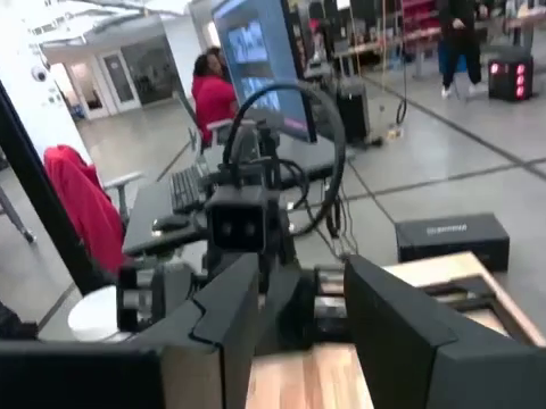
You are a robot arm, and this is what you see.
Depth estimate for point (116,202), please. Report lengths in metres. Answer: Point (116,202) appears at a camera distance of 2.239 m.
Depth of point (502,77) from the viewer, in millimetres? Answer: Point (502,77) appears at a camera distance of 4372 mm.
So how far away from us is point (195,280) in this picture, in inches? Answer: From the viewpoint of this photo, point (195,280) is 10.6 in away.
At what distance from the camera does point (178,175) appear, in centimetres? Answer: Point (178,175) lies at roughly 156.1 cm from the camera.
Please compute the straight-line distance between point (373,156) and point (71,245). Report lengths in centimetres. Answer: Measured in 3D, the distance from point (373,156) to point (71,245) is 350.9 cm.
